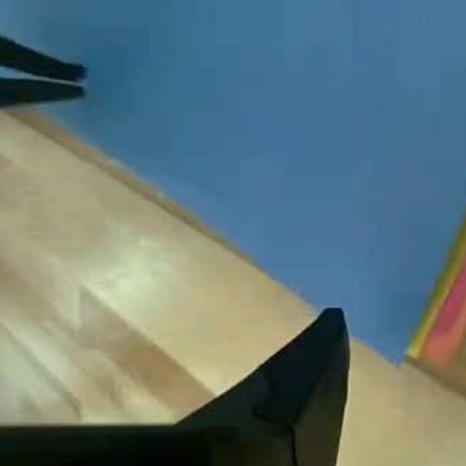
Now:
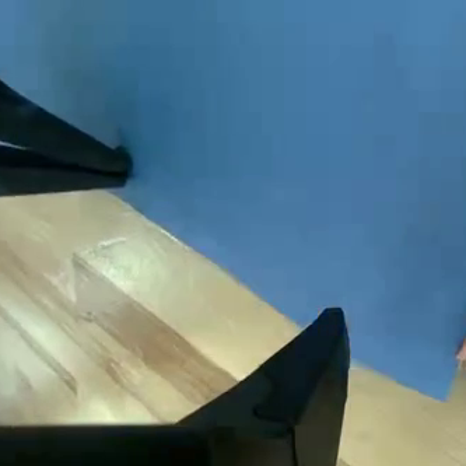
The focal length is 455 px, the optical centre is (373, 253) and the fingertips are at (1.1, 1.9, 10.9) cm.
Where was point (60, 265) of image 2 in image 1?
[68, 296]
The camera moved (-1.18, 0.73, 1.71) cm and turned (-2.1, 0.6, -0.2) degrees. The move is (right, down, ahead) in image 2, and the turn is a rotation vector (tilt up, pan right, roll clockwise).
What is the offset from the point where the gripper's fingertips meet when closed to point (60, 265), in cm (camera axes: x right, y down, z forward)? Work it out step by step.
Same point in image 1: (68, 296)
Lens distortion: small, but there's too little parallax to triangulate reliably
Estimated depth ≈ 24.6 cm
Right of the camera ≈ -17.1 cm
Down from the camera ≈ 0.6 cm
From the fingertips = (right, down, depth) - fingertips = (-17.1, 0.6, 24.6) - (1.1, 1.9, 10.9) = (-18.2, -1.3, 13.7) cm
Is that point where the fingertips would close? no
